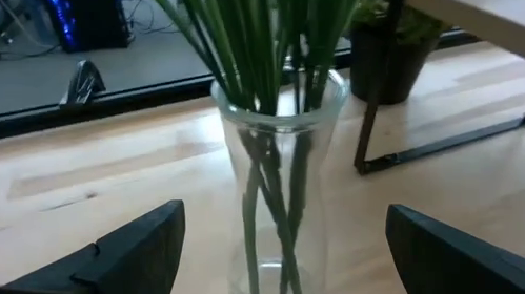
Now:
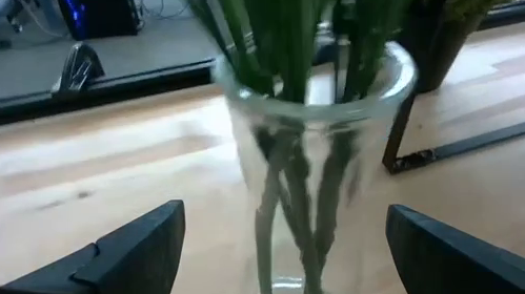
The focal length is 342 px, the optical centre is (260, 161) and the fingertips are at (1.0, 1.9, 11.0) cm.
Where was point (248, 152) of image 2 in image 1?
[236, 151]
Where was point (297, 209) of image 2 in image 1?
[273, 192]
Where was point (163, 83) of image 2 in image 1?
[159, 97]
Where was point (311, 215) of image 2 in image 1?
[285, 198]
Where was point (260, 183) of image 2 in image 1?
[245, 173]
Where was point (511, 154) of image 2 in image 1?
[468, 157]
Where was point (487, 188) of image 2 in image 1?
[445, 185]
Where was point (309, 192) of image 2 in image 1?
[283, 179]
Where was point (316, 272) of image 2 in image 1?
[289, 243]
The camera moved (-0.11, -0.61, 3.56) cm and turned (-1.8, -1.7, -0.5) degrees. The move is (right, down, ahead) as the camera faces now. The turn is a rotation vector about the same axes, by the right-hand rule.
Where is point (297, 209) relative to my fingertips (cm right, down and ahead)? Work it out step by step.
Match in image 1: (273, 192)
Lens distortion: small
With the camera's turn undone = (273, 192) rotated by (1.8, 1.7, 0.5) degrees = (283, 181)
Disparity in y = 181 - 209 = -28 px
Pixels from centre = 181 - 161 = 20 px
Depth = (focal length * move down - pixels from centre * move ahead) / disparity = (342 * (-0.61) - 20 * 3.56) / (-28) = (-208.62 - 71.2) / (-28) = -279.82 / (-28) = 10.0 cm
Right of the camera = (x - centre x) * depth / focal length = (297 - 260) * 10.0 / 342 = 1.1 cm
Down from the camera = (y - centre y) * depth / focal length = (209 - 161) * 10.0 / 342 = 1.4 cm
Offset = (right, down, depth) - fingertips = (1.1, 1.4, 10.0) - (1.0, 1.9, 11.0) = (0.1, -0.5, -1.0) cm
Would the fingertips close on that exact spot? yes
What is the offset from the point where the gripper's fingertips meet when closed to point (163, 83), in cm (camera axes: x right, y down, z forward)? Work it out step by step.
Match in image 1: (159, 97)
Lens distortion: small
With the camera's turn undone = (159, 97) rotated by (1.8, 1.7, 0.5) degrees = (170, 86)
Disparity in x = 170 - 163 = 7 px, too small to triangulate
Depth ≈ 33.1 cm
Right of the camera = (x - centre x) * depth / focal length = (163 - 260) * 33.1 / 342 = -9.4 cm
Down from the camera = (y - centre y) * depth / focal length = (83 - 161) * 33.1 / 342 = -7.5 cm
Offset = (right, down, depth) - fingertips = (-9.4, -7.5, 33.1) - (1.0, 1.9, 11.0) = (-10.4, -9.4, 22.1) cm
Would the fingertips close on that exact spot? no
